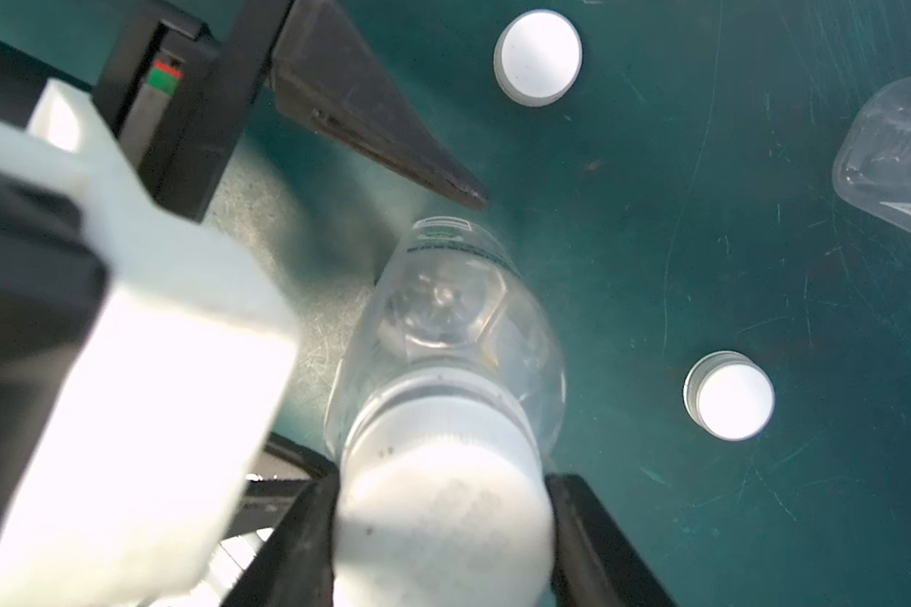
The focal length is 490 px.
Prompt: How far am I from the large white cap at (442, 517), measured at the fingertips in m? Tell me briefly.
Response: approx 0.017 m

